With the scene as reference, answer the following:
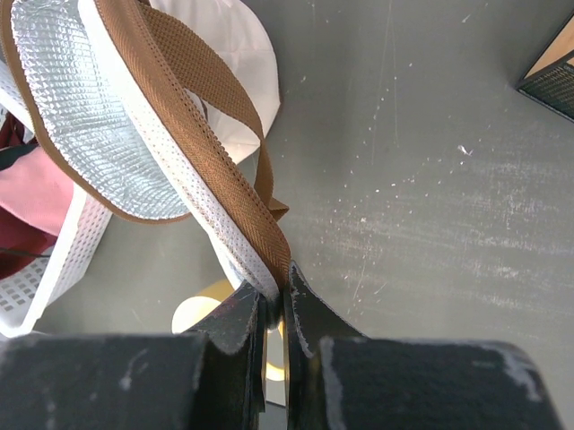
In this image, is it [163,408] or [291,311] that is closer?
[163,408]

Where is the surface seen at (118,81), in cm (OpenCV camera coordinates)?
(-4.2, -3.4, 8.7)

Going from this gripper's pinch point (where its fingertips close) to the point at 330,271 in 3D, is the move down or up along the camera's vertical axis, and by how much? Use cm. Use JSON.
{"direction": "down", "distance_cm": 3.6}

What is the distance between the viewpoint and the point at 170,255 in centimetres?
44.2

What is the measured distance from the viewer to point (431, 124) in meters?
0.309

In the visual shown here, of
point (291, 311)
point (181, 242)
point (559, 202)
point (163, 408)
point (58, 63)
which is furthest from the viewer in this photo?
point (181, 242)

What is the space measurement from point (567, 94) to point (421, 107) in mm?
104

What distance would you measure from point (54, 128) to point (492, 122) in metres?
0.311

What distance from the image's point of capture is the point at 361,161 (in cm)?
33.6

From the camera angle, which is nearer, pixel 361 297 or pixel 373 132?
pixel 373 132

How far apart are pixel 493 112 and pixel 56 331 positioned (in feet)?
2.171

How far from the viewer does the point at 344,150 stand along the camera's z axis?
340 mm

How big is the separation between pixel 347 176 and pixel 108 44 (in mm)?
276

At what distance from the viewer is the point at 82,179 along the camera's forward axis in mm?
155

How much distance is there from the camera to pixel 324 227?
36.3cm

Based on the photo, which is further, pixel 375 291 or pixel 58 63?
pixel 375 291

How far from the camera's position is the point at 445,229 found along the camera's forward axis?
322 mm

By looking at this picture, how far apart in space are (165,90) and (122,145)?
0.088 m

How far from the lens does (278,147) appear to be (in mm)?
364

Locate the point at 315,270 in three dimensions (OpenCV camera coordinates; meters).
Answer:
(0.030, 0.056, 0.375)

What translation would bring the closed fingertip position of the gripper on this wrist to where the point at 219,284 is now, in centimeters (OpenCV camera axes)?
(-6.0, 4.2, 18.1)

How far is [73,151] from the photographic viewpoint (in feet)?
0.497

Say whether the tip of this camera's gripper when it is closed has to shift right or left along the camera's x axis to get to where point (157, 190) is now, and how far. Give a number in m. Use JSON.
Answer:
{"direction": "left", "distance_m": 0.059}

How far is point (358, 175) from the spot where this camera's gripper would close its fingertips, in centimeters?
21.4

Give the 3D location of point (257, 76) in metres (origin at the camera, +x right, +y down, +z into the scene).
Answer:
(-0.027, -0.131, 0.325)

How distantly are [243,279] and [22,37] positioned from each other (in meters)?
0.128

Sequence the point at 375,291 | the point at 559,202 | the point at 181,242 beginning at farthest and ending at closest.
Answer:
1. the point at 181,242
2. the point at 375,291
3. the point at 559,202
